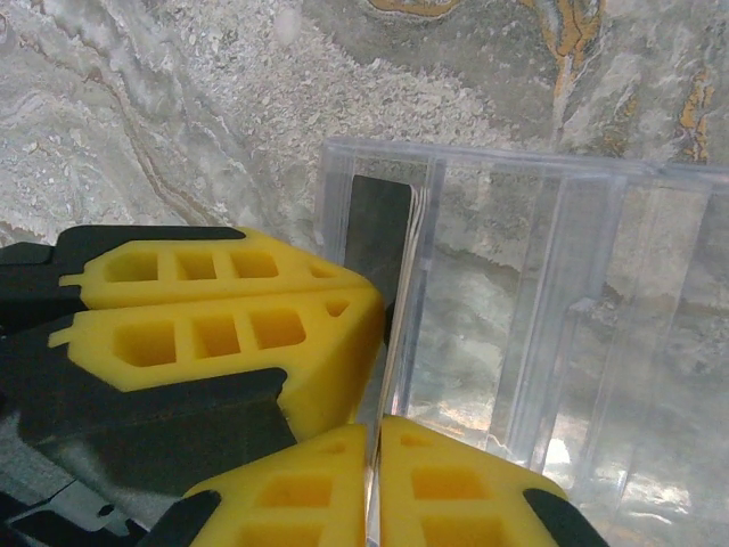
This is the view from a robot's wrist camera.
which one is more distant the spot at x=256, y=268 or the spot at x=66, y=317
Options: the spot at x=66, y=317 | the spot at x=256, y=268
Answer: the spot at x=256, y=268
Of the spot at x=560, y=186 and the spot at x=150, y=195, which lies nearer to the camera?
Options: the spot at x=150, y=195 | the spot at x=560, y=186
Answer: the spot at x=560, y=186
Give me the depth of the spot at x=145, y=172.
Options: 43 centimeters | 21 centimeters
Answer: 21 centimeters
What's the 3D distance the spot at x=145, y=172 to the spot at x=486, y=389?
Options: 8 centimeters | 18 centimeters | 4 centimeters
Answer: 18 centimeters
